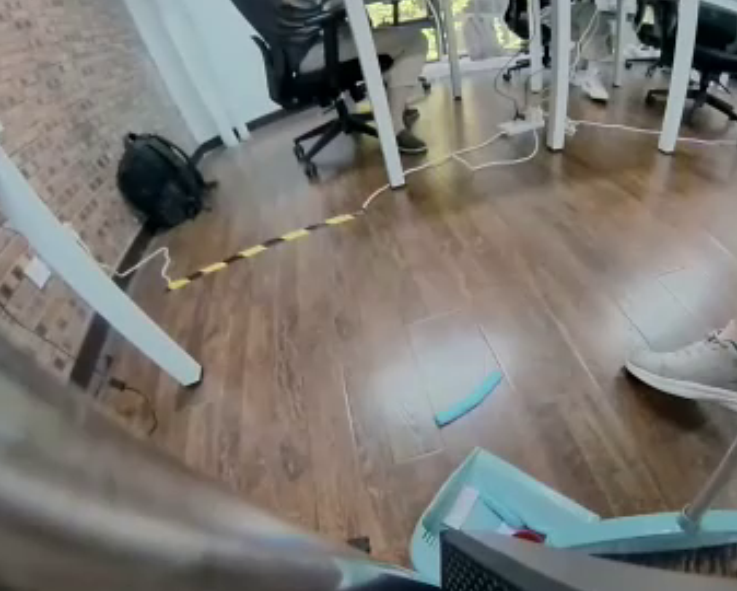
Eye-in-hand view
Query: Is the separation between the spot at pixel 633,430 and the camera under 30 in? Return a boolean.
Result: true
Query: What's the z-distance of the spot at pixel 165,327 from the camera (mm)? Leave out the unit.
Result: 1105
